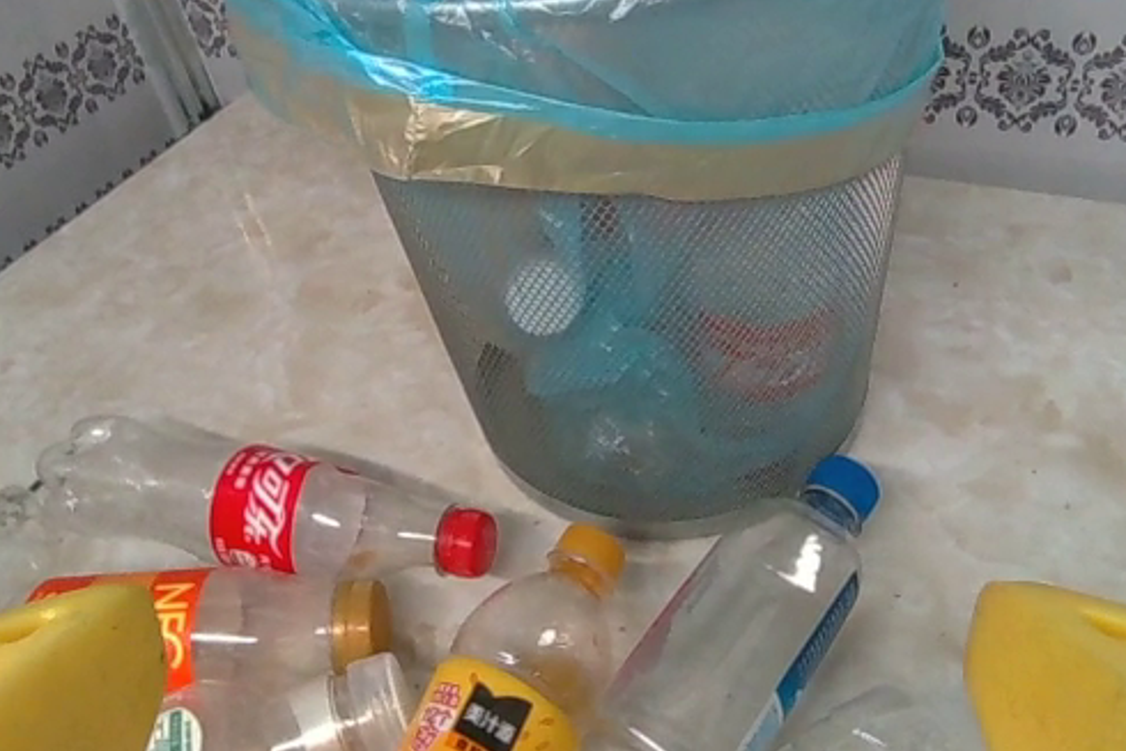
A grasp on the red-labelled bottle seen at (253,506) requires a jaw opening of about 54mm.
The nearer to the camera, of the blue-capped bottle seen at (699,703) and the red-labelled bottle seen at (253,506), is the blue-capped bottle.
A string stretched from the blue-capped bottle seen at (699,703) to the red-labelled bottle seen at (253,506) would measure 213mm.
